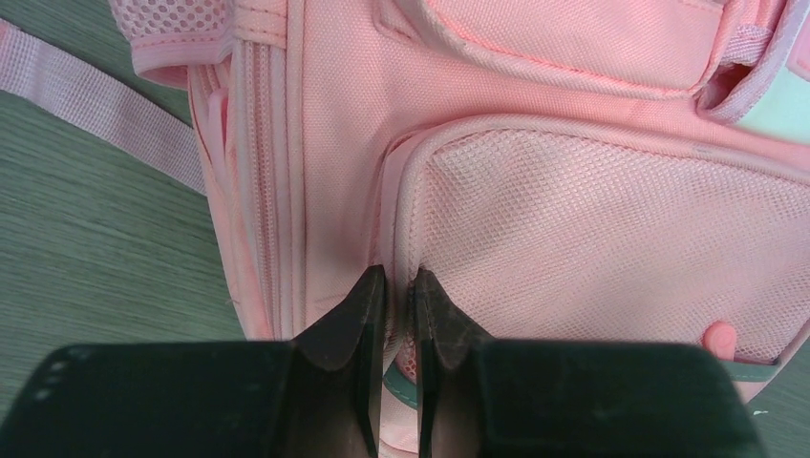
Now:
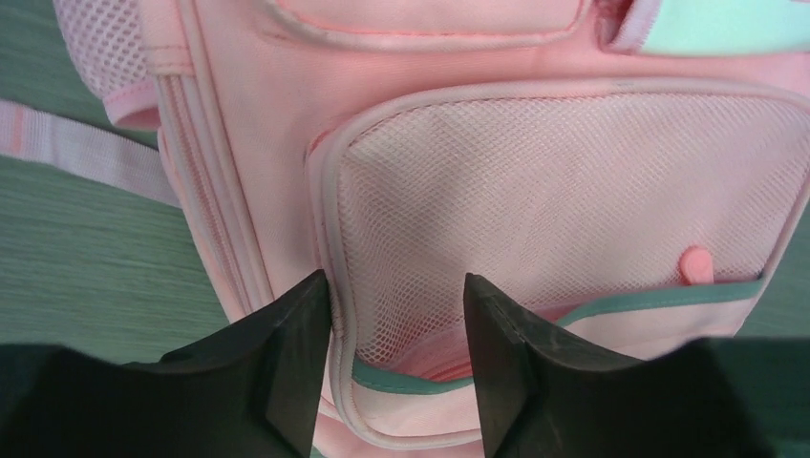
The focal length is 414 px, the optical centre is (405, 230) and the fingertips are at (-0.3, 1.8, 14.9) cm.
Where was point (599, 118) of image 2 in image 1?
[668, 178]
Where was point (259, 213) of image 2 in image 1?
[315, 209]
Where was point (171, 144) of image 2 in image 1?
[236, 118]
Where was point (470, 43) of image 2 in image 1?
[595, 84]
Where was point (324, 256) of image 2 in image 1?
[385, 256]
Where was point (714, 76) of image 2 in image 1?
[786, 161]
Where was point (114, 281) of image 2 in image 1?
[74, 247]
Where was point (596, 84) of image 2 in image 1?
[679, 145]
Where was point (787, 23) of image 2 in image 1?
out of view
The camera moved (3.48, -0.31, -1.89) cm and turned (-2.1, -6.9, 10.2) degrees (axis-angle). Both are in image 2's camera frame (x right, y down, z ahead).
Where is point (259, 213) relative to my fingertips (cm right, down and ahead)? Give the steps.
In image 1: (315, 209)
Lens distortion: small
Corrected for the turn = (315, 209) rotated by (2.1, 6.9, -10.2) degrees = (362, 206)
Parallax in x = 362 - 259 = 103 px
Pixels from centre = 362 - 405 = -43 px
Depth = (focal length * move right - pixels from centre * move ahead) / parallax = (414 * 3.48 - (-43) * (-1.89)) / 103 = (1440.72 - 81.27) / 103 = 1359.45 / 103 = 13.2 cm
Right of the camera = (x - centre x) * depth / focal length = (259 - 405) * 13.2 / 414 = -4.7 cm
Down from the camera = (y - centre y) * depth / focal length = (213 - 230) * 13.2 / 414 = -0.5 cm
Offset = (right, down, depth) - fingertips = (-4.7, -0.5, 13.2) - (-0.3, 1.8, 14.9) = (-4.4, -2.3, -1.7) cm
Between the fingers? no
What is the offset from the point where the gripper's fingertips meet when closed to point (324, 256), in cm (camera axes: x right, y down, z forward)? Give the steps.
In image 1: (385, 256)
Lens distortion: small
Corrected for the turn = (385, 256) rotated by (2.1, 6.9, -10.2) degrees = (438, 240)
Parallax in x = 438 - 324 = 114 px
Pixels from centre = 438 - 405 = 33 px
Depth = (focal length * move right - pixels from centre * move ahead) / parallax = (414 * 3.48 - 33 * (-1.89)) / 114 = (1440.72 - (-62.37)) / 114 = 1503.09 / 114 = 13.2 cm
Right of the camera = (x - centre x) * depth / focal length = (324 - 405) * 13.2 / 414 = -2.6 cm
Down from the camera = (y - centre y) * depth / focal length = (256 - 230) * 13.2 / 414 = 0.8 cm
Offset = (right, down, depth) - fingertips = (-2.6, 0.8, 13.2) - (-0.3, 1.8, 14.9) = (-2.3, -1.0, -1.7) cm
Between the fingers? no
